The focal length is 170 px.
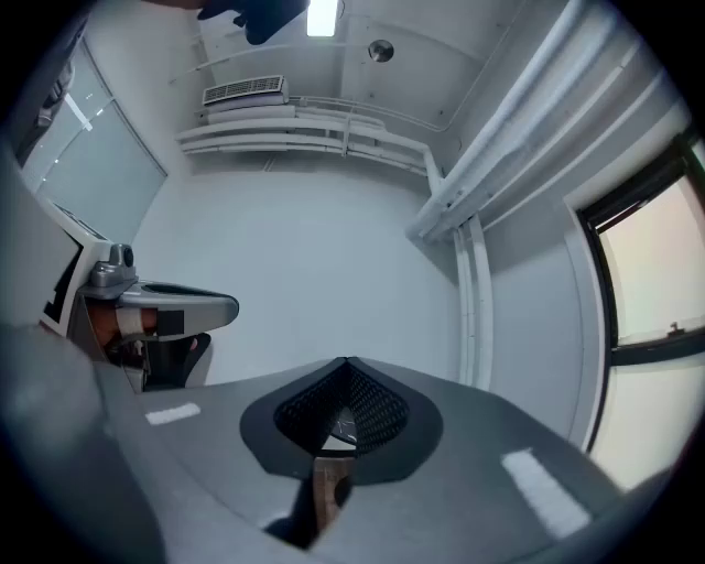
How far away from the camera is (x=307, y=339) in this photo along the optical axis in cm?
115.2

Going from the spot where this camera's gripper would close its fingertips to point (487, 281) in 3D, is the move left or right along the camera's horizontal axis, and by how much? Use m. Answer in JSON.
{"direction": "right", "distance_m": 0.899}

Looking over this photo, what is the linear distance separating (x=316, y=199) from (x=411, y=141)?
3.517 ft

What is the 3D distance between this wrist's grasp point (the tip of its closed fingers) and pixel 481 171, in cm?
125.2

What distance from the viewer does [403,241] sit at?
1536 millimetres

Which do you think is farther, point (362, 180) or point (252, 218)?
point (362, 180)

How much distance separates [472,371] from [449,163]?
183.9 centimetres

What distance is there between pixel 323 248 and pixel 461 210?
1.131 metres

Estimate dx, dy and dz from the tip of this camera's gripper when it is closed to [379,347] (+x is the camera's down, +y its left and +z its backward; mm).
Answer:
(493, -214, -1110)

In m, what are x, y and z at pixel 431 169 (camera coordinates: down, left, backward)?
(-0.907, -0.659, -1.175)

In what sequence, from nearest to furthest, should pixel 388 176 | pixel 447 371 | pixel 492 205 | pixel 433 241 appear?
pixel 492 205, pixel 447 371, pixel 433 241, pixel 388 176

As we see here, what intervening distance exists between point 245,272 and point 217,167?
1.540 m

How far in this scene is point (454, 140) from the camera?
4.023 feet

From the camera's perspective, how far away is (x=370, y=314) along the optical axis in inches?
50.47

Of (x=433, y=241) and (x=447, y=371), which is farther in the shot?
(x=433, y=241)

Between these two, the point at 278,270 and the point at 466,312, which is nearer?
the point at 466,312

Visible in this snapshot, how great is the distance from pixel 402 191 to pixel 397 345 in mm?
1633

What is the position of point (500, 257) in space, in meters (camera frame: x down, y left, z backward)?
(-0.151, -1.129, -1.017)

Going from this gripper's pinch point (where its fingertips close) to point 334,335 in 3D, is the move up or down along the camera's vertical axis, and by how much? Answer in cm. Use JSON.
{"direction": "down", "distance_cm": 38.3}

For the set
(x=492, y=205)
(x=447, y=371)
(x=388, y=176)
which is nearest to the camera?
(x=492, y=205)

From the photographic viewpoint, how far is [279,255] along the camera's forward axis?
1301 millimetres

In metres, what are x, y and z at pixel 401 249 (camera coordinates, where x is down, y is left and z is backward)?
(-0.258, -0.456, -1.507)

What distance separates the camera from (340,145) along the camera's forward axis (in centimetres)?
136.3

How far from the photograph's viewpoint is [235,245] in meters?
1.260

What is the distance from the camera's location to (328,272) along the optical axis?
1327 mm

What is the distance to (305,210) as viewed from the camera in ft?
4.801

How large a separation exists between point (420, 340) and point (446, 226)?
3.259 feet
